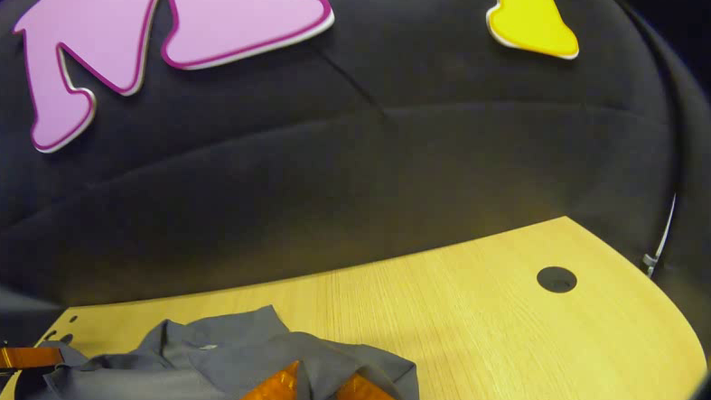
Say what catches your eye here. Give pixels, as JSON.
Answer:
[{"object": "light wooden table", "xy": [547, 359]}, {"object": "grey garment", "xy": [167, 386]}]

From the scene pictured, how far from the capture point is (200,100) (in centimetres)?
22.6

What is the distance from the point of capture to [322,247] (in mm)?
356

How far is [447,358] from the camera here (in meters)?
0.226

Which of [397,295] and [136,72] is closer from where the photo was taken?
[136,72]

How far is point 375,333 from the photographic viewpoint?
27.9 centimetres

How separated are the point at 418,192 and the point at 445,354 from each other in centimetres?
20.0

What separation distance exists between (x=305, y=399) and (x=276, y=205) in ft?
0.795

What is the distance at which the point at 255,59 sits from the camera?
0.713 feet

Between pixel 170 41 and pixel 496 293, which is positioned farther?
pixel 496 293

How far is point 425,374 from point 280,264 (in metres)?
0.237

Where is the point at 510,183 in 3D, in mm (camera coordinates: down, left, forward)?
(-31, -208, 349)

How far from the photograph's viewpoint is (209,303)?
354mm

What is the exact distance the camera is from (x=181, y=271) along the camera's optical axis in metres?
0.335

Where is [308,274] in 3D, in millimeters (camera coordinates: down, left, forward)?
(115, 63, 381)

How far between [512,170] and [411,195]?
0.146 m

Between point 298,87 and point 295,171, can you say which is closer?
point 298,87

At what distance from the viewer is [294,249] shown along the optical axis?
349 millimetres
